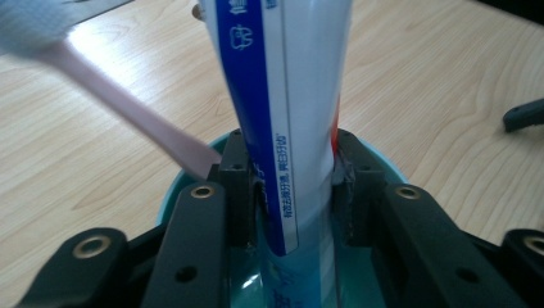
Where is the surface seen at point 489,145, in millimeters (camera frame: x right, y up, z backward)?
(181, 7, -230)

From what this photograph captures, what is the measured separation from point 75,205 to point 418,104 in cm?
29.2

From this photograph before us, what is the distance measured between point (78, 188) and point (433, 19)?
0.403 metres

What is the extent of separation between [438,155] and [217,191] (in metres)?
0.211

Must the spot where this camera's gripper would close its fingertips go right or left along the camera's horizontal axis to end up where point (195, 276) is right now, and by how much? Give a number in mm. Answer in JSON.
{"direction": "left", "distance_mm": 24}

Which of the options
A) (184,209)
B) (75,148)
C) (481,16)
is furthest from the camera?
(481,16)

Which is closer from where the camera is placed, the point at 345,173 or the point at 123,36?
the point at 345,173

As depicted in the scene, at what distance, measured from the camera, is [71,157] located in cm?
21.6

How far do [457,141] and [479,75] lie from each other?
0.325 feet

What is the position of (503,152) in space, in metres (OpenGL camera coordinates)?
(0.191, 0.002, -0.227)

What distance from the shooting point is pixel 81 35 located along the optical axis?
0.989 ft

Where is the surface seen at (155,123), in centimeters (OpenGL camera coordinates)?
(-3.8, 1.0, -9.0)

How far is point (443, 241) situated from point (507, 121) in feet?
0.772

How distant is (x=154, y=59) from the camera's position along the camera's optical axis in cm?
28.1

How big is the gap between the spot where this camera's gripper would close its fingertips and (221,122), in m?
0.140

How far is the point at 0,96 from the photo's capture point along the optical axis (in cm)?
25.0

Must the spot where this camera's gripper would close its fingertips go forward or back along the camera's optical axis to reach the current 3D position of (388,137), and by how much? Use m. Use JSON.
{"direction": "forward", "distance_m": 0.121}

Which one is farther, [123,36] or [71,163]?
[123,36]

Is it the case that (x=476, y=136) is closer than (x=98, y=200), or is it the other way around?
(x=98, y=200)

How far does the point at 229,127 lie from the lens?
236 millimetres

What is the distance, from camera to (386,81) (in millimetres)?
270

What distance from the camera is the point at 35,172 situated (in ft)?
0.685

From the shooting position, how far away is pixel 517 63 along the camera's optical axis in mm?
289

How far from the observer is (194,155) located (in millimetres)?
92

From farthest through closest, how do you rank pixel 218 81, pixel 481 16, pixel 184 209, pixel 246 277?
1. pixel 481 16
2. pixel 218 81
3. pixel 246 277
4. pixel 184 209

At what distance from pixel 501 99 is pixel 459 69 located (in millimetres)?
47

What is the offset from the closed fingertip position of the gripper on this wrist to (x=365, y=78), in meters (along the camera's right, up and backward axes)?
(0.081, 0.075, -0.160)
